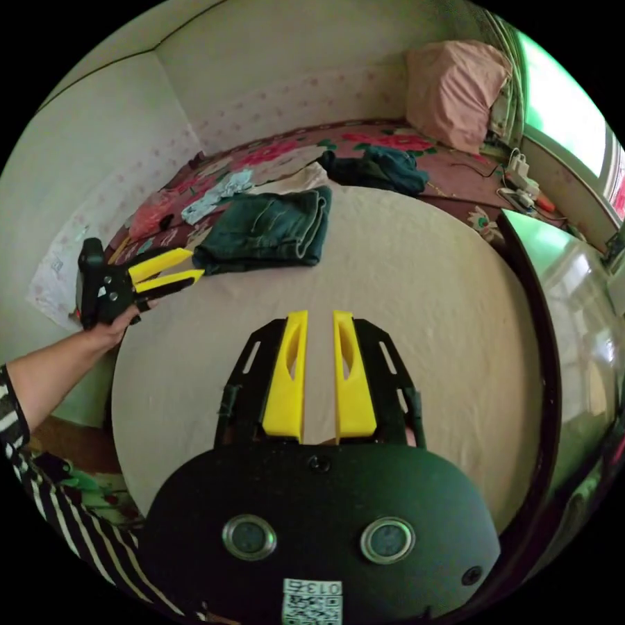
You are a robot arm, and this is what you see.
the folded jeans seen at (271, 229) / the dark teal garment seen at (379, 167) distance (cm):
42
camera range to the floral red cover seen at (274, 150) (cm):
117
closest between the dark teal garment seen at (379, 167) and the bare beige mat seen at (413, 310):
bare beige mat
camera-to-folded jeans seen at (271, 229) distance (cm):
40
nearer to lens (point (320, 273) / point (314, 437)):
point (314, 437)
point (336, 139) observed depth (cm):
103
